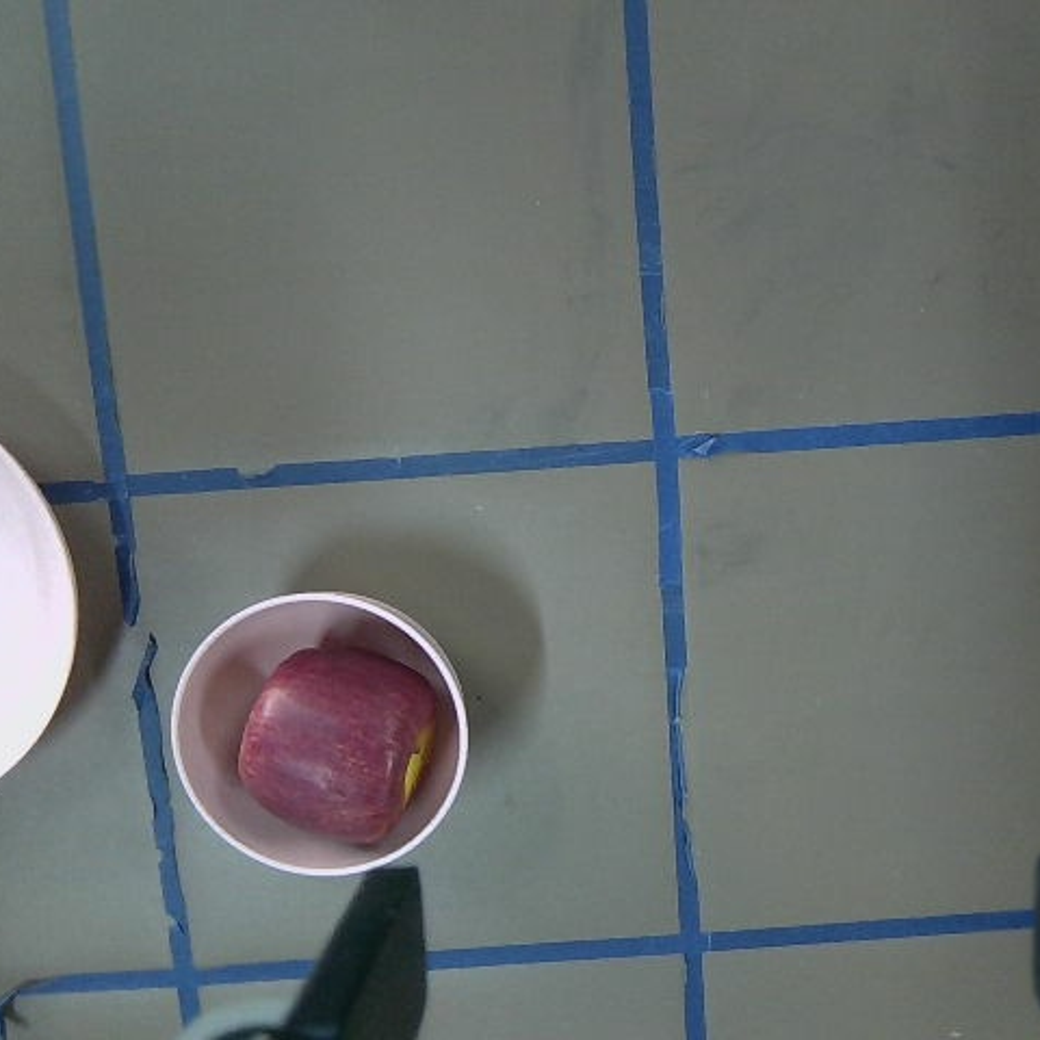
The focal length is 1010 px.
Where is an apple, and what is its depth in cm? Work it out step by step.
Location: (341, 744)
Edge pixels: (305, 831), (372, 652)
Size in pixels = sqrt((372 - 305)^2 + (831 - 652)^2) = 191 px
Physical size: about 7.4 cm
Distance = focal length * physical size / size in pixels = 1010 * 7.4 / 191 = 39.1 cm
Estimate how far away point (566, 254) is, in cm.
43.3
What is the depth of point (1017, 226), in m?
0.434
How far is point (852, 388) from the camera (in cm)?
44.4
